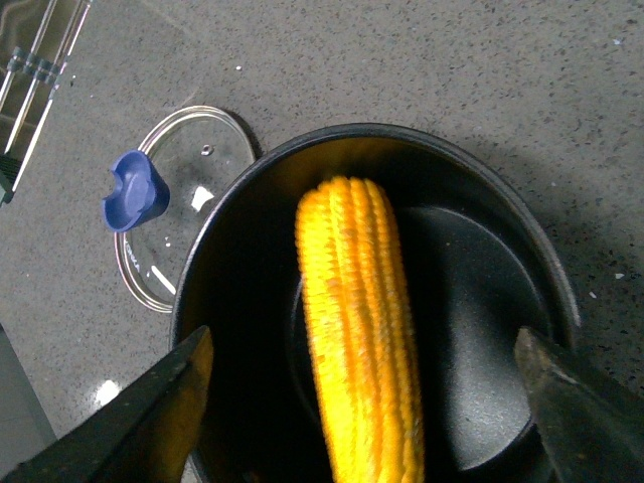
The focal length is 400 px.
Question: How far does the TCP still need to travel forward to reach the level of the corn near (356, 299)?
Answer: The forward distance from the fingertips along the approach axis to the corn near (356, 299) is 0.065 metres.

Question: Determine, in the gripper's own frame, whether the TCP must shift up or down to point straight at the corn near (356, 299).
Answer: To aim directly at the corn near (356, 299), the end effector must shift, in its own frame, down.

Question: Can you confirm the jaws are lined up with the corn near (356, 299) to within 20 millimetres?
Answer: Nope.

